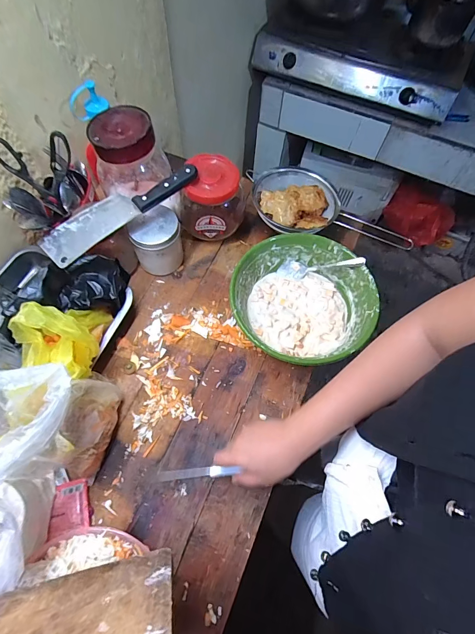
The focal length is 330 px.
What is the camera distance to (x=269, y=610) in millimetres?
1018

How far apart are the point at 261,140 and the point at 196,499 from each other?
137.4 centimetres

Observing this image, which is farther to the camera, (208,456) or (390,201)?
(390,201)

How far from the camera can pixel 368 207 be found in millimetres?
1645

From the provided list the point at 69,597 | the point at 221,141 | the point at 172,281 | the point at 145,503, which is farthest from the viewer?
the point at 221,141

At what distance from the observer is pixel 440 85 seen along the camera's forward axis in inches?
42.65

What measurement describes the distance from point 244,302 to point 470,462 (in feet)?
1.405

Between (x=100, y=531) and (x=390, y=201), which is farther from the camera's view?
(x=390, y=201)

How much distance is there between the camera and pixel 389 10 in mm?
1246

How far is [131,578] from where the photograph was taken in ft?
1.061

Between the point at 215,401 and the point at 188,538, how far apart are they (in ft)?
0.637

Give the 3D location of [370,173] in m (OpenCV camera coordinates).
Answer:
(0.602, -0.645, 1.476)

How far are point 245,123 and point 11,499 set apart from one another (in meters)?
1.433

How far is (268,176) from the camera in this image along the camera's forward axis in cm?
67.5

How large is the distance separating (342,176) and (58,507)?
5.232ft

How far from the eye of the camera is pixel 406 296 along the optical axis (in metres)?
1.526

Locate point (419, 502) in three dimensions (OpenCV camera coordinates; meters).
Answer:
(0.120, 0.122, 0.215)

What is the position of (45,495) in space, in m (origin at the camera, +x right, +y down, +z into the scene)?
(-0.271, 0.251, 0.461)

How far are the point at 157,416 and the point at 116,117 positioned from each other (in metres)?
0.486

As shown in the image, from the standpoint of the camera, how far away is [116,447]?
20.27 inches

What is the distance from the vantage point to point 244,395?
1.805 ft

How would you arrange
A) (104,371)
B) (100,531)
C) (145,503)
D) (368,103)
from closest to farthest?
(100,531), (145,503), (104,371), (368,103)

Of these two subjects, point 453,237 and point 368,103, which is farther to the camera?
point 453,237
